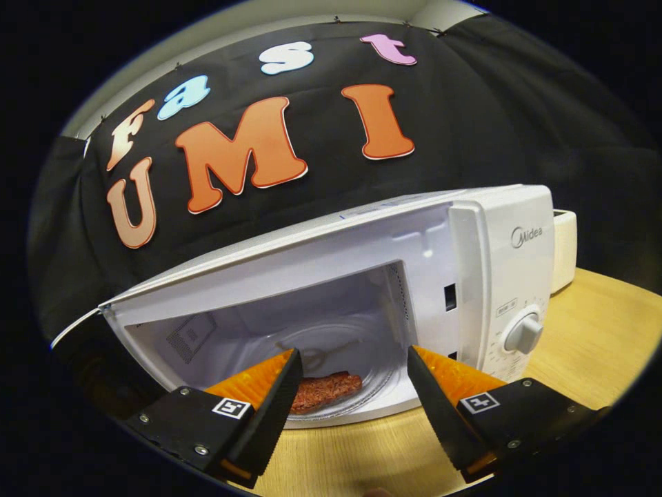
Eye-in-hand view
Q: Compute the depth of the microwave at (500, 275) in camera coordinates. (in metres) Number only.
A: 0.10
Q: More than 0.3 m between the camera and the point at (292, 92)?
A: Yes
Q: How far away from the viewer does the point at (219, 196) sit in metres? Number only.
A: 0.50
